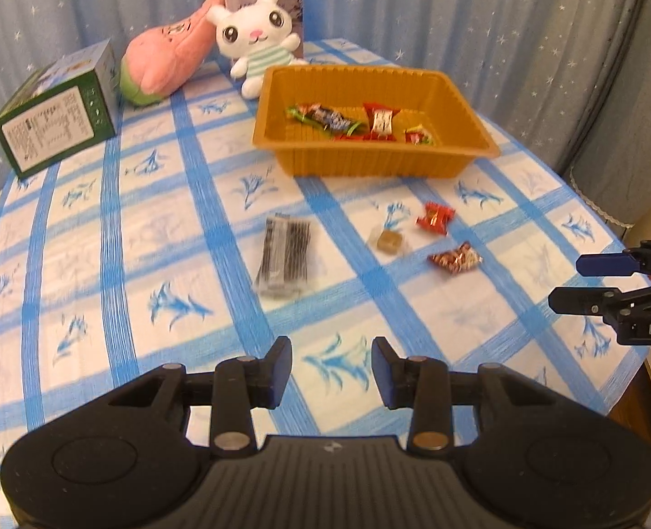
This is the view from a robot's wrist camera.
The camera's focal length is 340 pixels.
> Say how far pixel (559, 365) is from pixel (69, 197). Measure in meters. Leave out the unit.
0.606
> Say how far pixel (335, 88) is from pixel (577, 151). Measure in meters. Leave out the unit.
1.175
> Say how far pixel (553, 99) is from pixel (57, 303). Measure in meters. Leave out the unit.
1.455
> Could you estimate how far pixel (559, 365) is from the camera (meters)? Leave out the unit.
0.250
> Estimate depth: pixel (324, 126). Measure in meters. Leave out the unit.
0.427
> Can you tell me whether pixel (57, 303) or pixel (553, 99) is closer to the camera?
pixel (57, 303)
